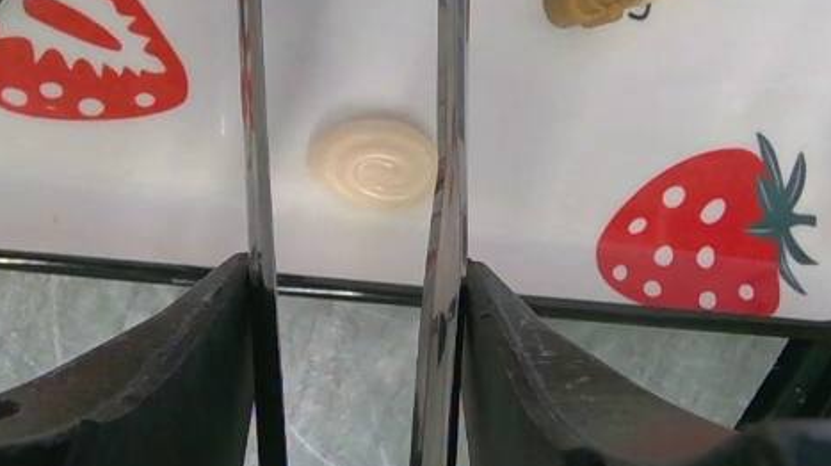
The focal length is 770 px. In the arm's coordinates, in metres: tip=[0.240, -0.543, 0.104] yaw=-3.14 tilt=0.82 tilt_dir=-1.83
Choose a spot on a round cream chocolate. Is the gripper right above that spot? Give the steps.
Round cream chocolate: at (371, 162)
Going straight down, the gripper lands at: (301, 219)
Error right in the picture: about 0.019 m
Error up in the picture: about 0.017 m
Picture right, in the arm's axes = (cos(yaw), sin(yaw)) = (cos(-3.14), sin(-3.14)) = (-1.000, -0.002)
Picture up, in the arm's axes = (-sin(yaw), cos(yaw)) = (0.002, -1.000)
Move = error right * picture right + error up * picture up = 0.019 * (-1.000, -0.002) + 0.017 * (0.002, -1.000) = (-0.019, -0.017) m
Target = tip + move = (0.240, -0.543) + (-0.019, -0.017) = (0.221, -0.560) m
Distance to move = sqrt((-0.019)^2 + (-0.017)^2) = 0.025 m
Lined up (within 0.02 m)? 0.025 >= 0.02, so no
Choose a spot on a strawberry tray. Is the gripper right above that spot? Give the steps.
Strawberry tray: at (712, 139)
Going straight down, the gripper lands at: (301, 219)
Error right in the picture: about 0.136 m
Error up in the picture: about 0.024 m
Picture right, in the arm's axes = (cos(yaw), sin(yaw)) = (cos(-3.14), sin(-3.14)) = (-1.000, -0.002)
Picture up, in the arm's axes = (-sin(yaw), cos(yaw)) = (0.002, -1.000)
Move = error right * picture right + error up * picture up = 0.136 * (-1.000, -0.002) + 0.024 * (0.002, -1.000) = (-0.136, -0.024) m
Target = tip + move = (0.240, -0.543) + (-0.136, -0.024) = (0.104, -0.567) m
Distance to move = sqrt((-0.136)^2 + (-0.024)^2) = 0.138 m
Lined up (within 0.02 m)? 0.138 >= 0.02, so no
